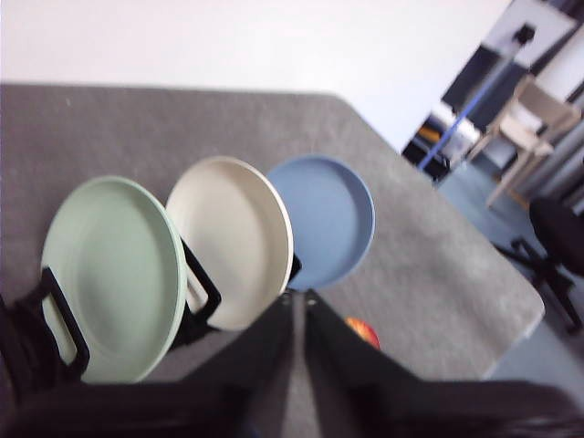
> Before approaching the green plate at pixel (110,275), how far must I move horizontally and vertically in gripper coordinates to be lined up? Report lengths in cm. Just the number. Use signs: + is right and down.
[-19.0, 12.8]
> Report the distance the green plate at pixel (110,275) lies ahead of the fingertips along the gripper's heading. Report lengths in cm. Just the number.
26.7
